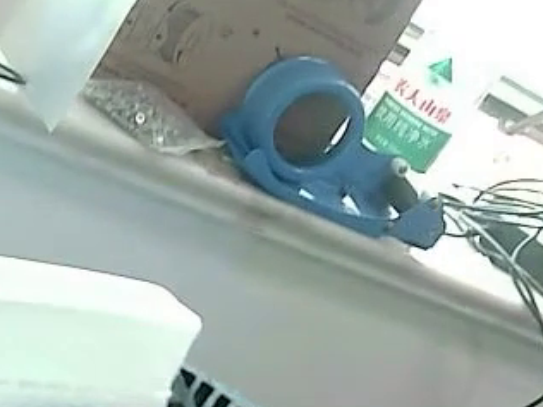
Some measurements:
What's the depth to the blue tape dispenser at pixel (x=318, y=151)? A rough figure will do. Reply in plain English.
That's 60 centimeters.
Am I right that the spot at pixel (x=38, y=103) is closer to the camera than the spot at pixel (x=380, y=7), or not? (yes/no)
yes
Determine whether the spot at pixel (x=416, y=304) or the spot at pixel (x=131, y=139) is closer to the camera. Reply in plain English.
The spot at pixel (x=131, y=139), by the look of it.
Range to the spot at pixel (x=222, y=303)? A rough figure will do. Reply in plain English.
Looks like 56 centimeters.
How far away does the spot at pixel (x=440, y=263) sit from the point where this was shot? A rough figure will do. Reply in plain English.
63 centimeters.
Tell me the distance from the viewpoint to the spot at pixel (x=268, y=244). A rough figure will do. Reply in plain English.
It's about 55 centimeters away.
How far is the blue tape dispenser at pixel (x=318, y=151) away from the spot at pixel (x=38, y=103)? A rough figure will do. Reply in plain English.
They're about 24 centimeters apart.
